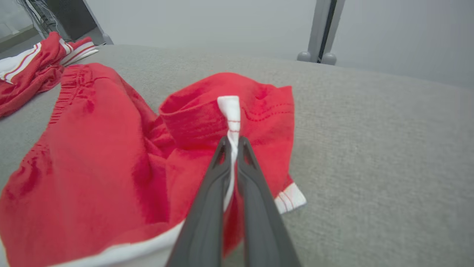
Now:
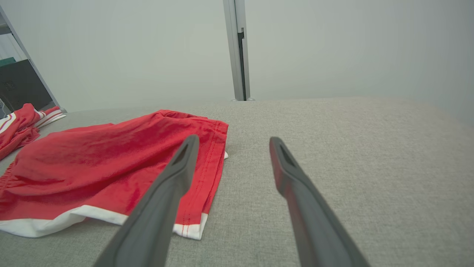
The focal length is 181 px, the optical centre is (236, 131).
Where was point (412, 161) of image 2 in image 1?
out of view
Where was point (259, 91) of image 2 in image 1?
[348, 43]
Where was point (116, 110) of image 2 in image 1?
[153, 53]
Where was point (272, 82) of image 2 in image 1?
[373, 33]
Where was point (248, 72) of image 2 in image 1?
[341, 10]
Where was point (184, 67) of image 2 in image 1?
out of view
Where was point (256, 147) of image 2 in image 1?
[387, 199]
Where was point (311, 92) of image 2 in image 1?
[429, 60]
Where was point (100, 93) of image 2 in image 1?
[143, 21]
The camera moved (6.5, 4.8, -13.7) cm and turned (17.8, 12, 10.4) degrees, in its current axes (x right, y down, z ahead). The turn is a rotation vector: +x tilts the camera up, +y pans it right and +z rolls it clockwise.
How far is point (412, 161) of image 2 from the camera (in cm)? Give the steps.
In image 1: out of view, so can't triangulate
Depth ≈ 21.5 cm
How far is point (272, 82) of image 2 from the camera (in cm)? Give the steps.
In image 1: (373, 33)
Lens distortion: too large to triangulate
Depth ≈ 68.9 cm
